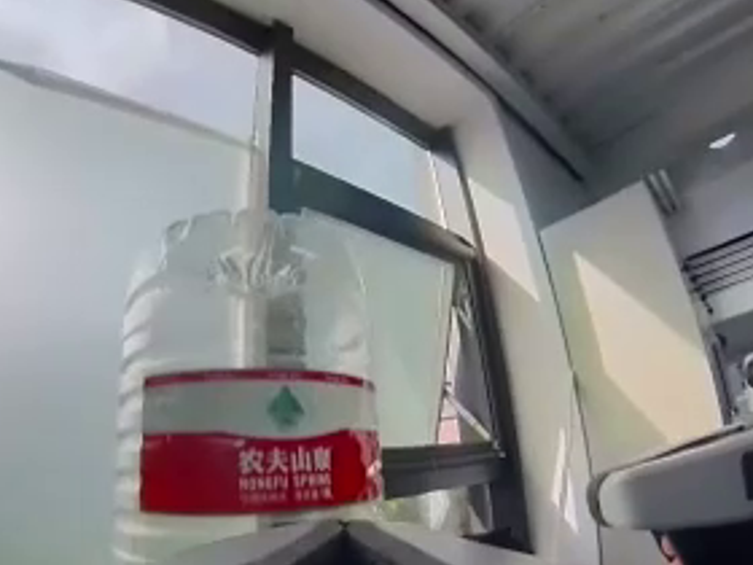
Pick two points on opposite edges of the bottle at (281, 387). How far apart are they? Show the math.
Physical size: about 20.2 cm
Edge pixels: (122, 387), (372, 387)
Size in the image = 372 - 122 = 250 px
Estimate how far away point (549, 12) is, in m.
1.487
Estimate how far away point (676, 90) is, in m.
1.801
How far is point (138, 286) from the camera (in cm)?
33.3
